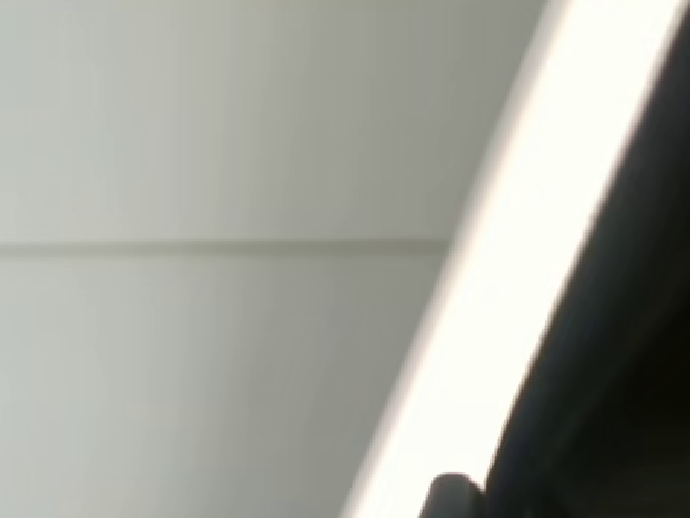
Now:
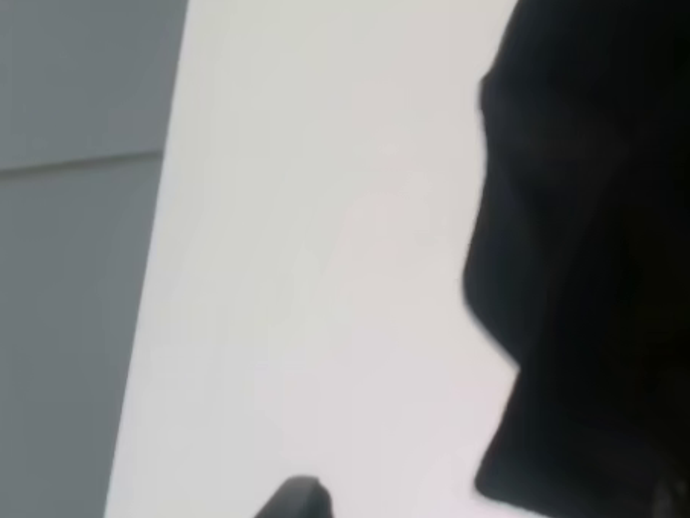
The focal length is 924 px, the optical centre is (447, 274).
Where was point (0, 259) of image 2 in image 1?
[318, 298]
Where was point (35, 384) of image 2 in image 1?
[315, 395]
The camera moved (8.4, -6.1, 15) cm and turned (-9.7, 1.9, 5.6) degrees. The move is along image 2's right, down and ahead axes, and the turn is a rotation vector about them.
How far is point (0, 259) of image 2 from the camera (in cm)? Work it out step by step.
Same point in image 1: (318, 298)
Lens distortion: small
With the camera's turn undone = (318, 298) rotated by (9.7, -1.9, -5.6) degrees = (281, 155)
Parallax in x = 281 − 0 = 281 px
Pixels from centre = 281 − 447 = -166 px
Depth = (focal length × move right − pixels from centre × move ahead) / parallax = (924 × 8.4 − (-166) × 15) / 281 = (7761.6 − (-2490)) / 281 = 10251.6 / 281 = 36.5 cm
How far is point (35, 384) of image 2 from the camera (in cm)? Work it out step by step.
Same point in image 1: (315, 395)
Lens distortion: small
With the camera's turn undone = (315, 395) rotated by (9.7, -1.9, -5.6) degrees = (290, 252)
Parallax in x = 290 − 35 = 255 px
Pixels from centre = 290 − 447 = -157 px
Depth = (focal length × move right − pixels from centre × move ahead) / parallax = (924 × 8.4 − (-157) × 15) / 255 = (7761.6 − (-2355)) / 255 = 10116.6 / 255 = 39.7 cm
